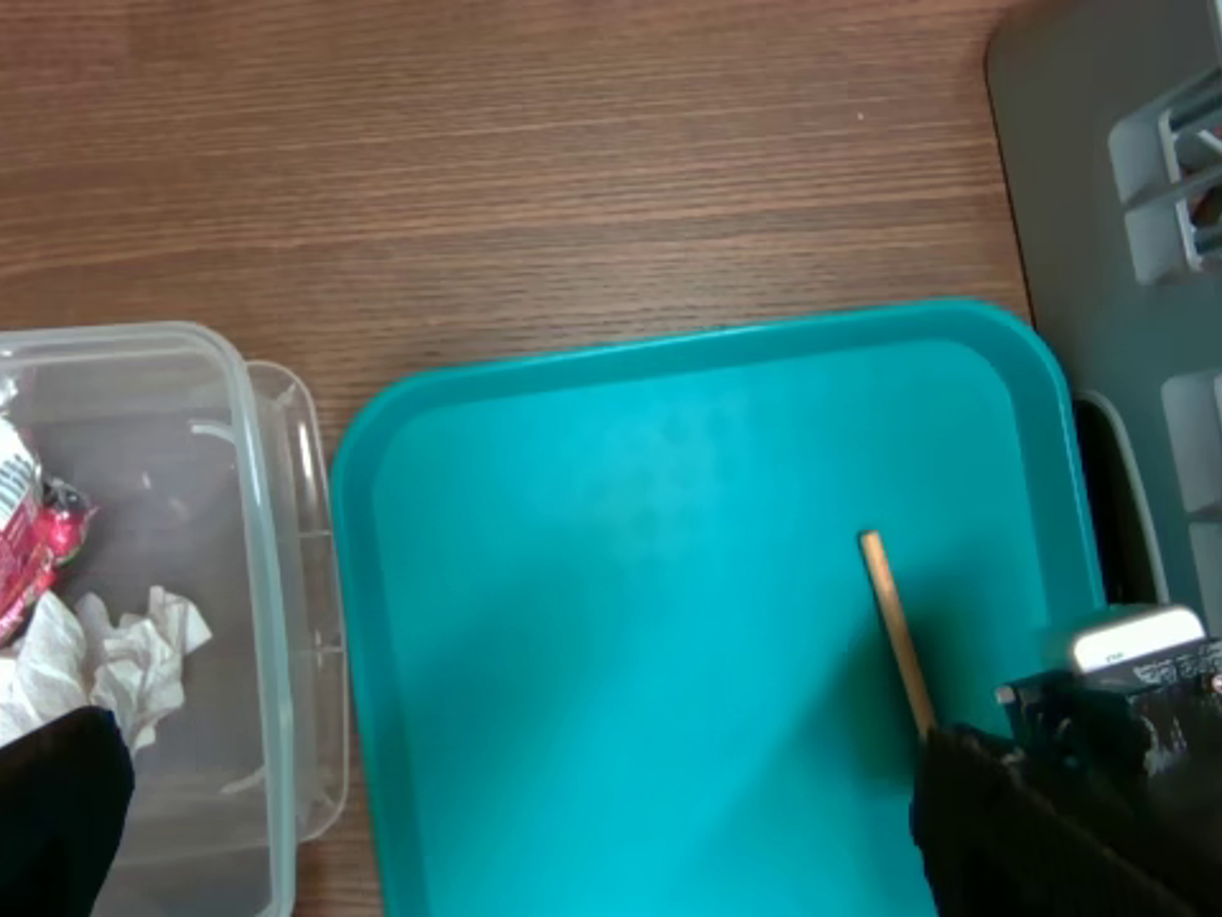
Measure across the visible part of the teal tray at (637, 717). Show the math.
Physical size: about 30.3 cm
Edges: (354, 684), (1098, 585)
Size in pixels = sqrt((1098 - 354)^2 + (684 - 585)^2) = 751 px
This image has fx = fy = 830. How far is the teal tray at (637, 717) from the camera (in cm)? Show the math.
Depth = focal length * physical size / size in pixels = 830 * 30.3 / 751 = 33.5 cm
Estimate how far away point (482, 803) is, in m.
0.334
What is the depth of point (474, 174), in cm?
35.1
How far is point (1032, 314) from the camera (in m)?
0.357
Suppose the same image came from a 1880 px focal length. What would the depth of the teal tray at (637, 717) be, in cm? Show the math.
Depth = focal length * physical size / size in pixels = 1880 * 30.3 / 751 = 75.9 cm
